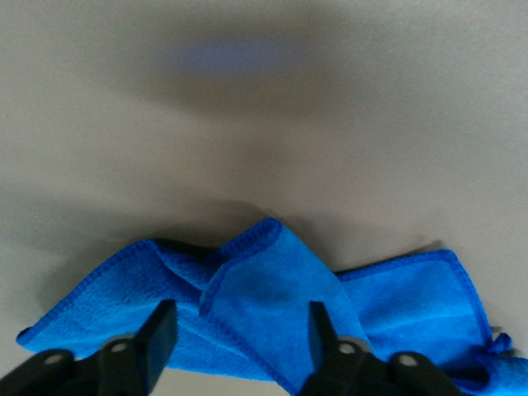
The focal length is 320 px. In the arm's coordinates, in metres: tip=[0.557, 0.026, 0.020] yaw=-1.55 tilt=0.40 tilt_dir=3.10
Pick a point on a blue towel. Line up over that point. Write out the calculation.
Blue towel: pixel (242, 294)
Where the gripper would land: (245, 315)
Gap right in the picture ≈ -0.001 m
Gap up in the picture ≈ 0.018 m
Picture right, in the arm's axes = (cos(yaw), sin(yaw)) = (cos(-1.55), sin(-1.55)) = (0.021, -1.000)
Picture up, in the arm's axes = (-sin(yaw), cos(yaw)) = (1.000, 0.021)
Move = gap right × picture right + gap up × picture up = -0.001 × (0.021, -1.000) + 0.018 × (1.000, 0.021) = (0.018, 0.001) m
New position = tip + move = (0.557, 0.026) + (0.018, 0.001) = (0.575, 0.027) m
Length of the move = √(0.018² + 0.001²) = 0.018 m
Already lined up (within 0.02 m)? 0.018 < 0.02, so yes
